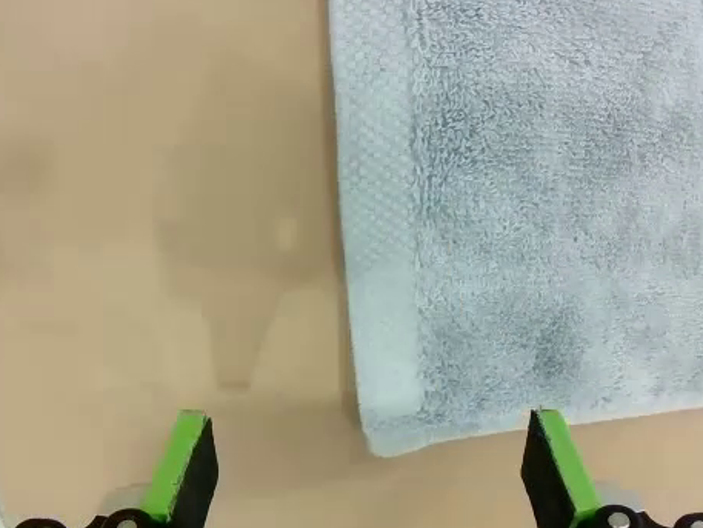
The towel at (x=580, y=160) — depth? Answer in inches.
5.4 in
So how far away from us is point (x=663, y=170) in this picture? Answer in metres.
0.139 m
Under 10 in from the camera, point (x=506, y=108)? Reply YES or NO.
YES
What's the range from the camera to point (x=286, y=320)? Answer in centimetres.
15.0 cm
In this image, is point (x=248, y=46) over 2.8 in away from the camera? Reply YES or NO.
YES
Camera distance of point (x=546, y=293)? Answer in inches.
5.9 in
